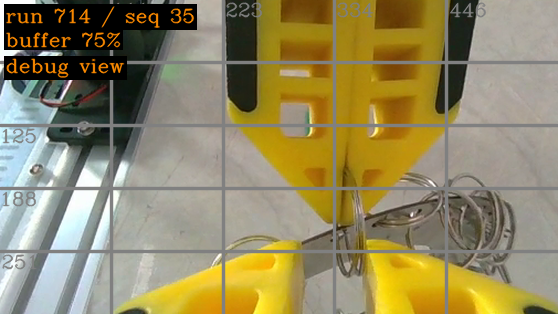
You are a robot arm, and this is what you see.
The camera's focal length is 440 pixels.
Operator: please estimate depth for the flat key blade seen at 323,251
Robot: I'd say 10.6 cm.
